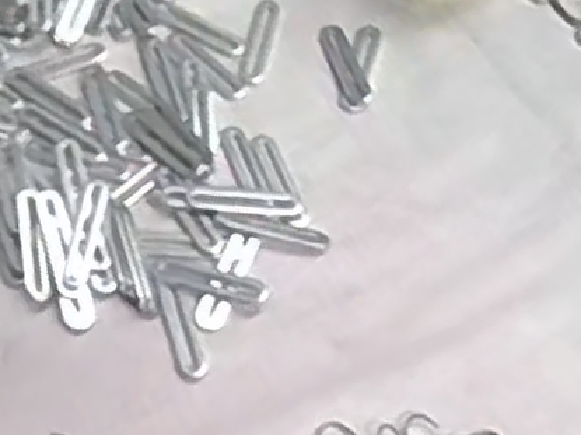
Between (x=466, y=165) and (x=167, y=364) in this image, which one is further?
(x=466, y=165)

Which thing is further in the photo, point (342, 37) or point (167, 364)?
point (342, 37)

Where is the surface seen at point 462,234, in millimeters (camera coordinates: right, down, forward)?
(88, 8, 546)

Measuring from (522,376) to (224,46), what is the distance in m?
0.247

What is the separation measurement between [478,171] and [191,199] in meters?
0.151

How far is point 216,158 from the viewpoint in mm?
561

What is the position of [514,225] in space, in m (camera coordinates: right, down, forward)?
(0.114, 0.004, 0.547)

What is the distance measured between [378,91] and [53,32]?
186mm

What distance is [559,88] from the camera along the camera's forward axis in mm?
584

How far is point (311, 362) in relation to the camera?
1.675 ft

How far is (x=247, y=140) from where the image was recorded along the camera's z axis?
570 millimetres

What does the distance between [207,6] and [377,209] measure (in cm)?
16.4

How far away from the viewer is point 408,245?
544 mm

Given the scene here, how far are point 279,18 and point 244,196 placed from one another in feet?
0.402

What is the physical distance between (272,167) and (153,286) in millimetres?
91

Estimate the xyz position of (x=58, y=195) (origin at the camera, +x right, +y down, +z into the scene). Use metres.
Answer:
(-0.117, -0.011, 0.537)

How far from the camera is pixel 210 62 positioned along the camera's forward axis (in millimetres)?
597

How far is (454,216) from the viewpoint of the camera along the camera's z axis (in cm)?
55.1

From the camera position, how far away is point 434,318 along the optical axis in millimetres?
522

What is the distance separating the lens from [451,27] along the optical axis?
1.980 ft
